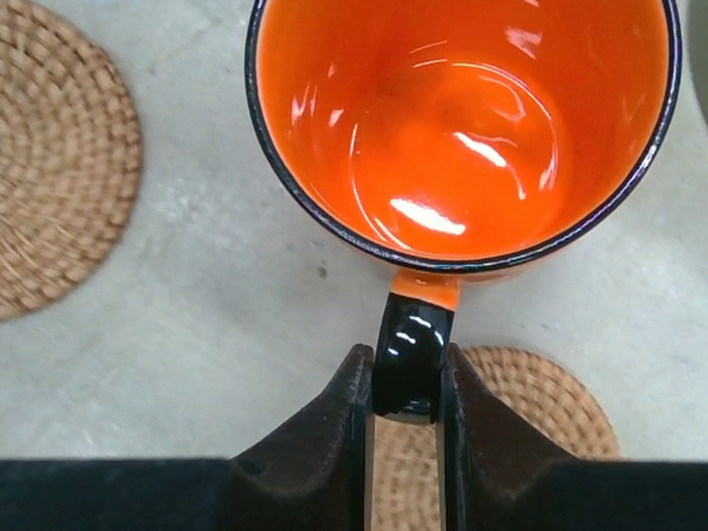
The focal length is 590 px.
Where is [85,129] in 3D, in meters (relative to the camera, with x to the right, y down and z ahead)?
(-0.086, -0.043, 0.199)

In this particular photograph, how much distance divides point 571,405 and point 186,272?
141mm

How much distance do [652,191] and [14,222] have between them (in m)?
0.22

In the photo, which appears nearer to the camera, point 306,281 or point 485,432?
point 485,432

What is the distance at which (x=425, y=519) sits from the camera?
196 millimetres

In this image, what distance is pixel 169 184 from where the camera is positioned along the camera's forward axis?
0.668 ft

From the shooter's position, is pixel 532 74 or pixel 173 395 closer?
pixel 532 74

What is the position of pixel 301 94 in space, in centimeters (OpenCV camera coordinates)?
(-1.2, -4.0, 14.2)

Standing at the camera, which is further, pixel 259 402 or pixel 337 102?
pixel 259 402

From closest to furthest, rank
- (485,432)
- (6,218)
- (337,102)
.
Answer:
(485,432), (337,102), (6,218)

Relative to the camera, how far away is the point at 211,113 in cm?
20.6

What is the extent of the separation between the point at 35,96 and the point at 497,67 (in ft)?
0.48

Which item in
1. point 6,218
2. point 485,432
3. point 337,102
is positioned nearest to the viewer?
point 485,432

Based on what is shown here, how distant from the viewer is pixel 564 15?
0.14 metres

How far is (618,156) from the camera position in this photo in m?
0.13

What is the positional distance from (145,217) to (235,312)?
4.3 centimetres

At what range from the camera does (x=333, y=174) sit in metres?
0.16

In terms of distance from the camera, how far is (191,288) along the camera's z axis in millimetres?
202

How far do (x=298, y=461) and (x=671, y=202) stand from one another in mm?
189

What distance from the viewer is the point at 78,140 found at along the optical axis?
199 mm

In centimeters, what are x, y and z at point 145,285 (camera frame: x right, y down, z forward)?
(-6.9, 0.7, 20.2)

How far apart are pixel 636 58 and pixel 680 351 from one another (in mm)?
127

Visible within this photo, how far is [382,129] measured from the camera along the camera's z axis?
17.2 cm
